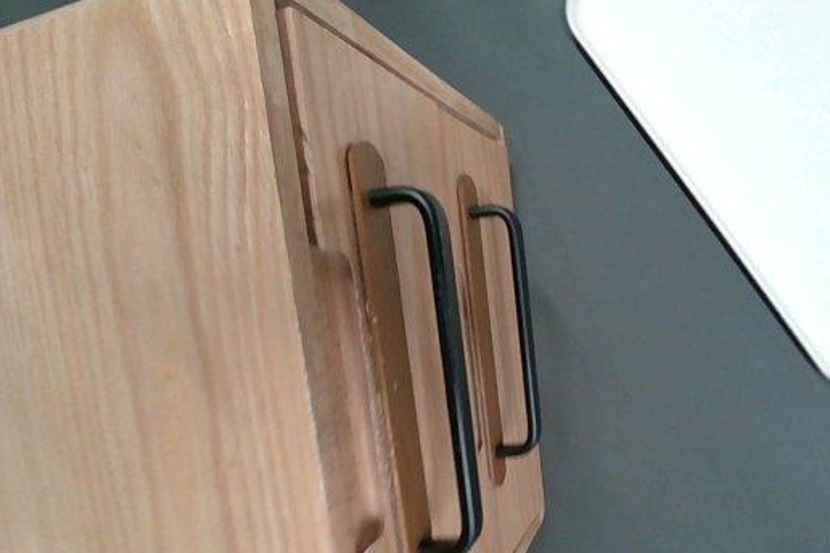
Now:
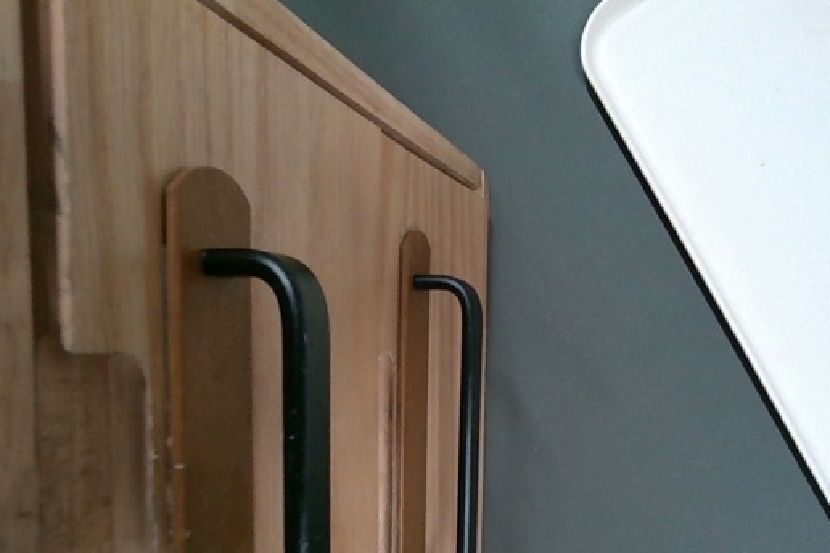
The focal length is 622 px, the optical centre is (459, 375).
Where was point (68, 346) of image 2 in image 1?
[321, 247]
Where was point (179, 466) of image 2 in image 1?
[374, 321]
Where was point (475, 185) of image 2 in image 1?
[496, 136]
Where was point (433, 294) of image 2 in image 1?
[482, 221]
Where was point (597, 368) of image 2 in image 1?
[611, 271]
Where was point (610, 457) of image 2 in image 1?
[630, 340]
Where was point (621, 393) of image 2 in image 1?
[633, 287]
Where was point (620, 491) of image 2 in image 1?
[641, 365]
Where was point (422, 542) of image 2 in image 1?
[498, 408]
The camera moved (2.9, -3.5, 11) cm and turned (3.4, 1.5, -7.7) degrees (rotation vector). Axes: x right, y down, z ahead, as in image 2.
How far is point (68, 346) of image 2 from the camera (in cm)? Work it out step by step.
Match in image 1: (321, 247)
Lens distortion: small
Without the rotation = (321, 247) rotated by (-3.4, -1.5, 7.7) degrees = (321, 266)
Disparity in x = 321 - 68 = 253 px
Pixels from centre = 321 - 459 = -138 px
Depth = (focal length * move right - pixels from centre * move ahead) / disparity = (622 * 2.9 - (-138) * 11) / 253 = (1803.8 - (-1518)) / 253 = 3321.8 / 253 = 13.1 cm
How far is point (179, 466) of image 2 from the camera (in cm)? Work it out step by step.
Match in image 1: (374, 321)
Lens distortion: small
Without the rotation = (374, 321) rotated by (-3.4, -1.5, 7.7) degrees = (363, 346)
Disparity in x = 363 - 179 = 184 px
Pixels from centre = 363 - 459 = -96 px
Depth = (focal length * move right - pixels from centre * move ahead) / disparity = (622 * 2.9 - (-96) * 11) / 184 = (1803.8 - (-1056)) / 184 = 2859.8 / 184 = 15.5 cm
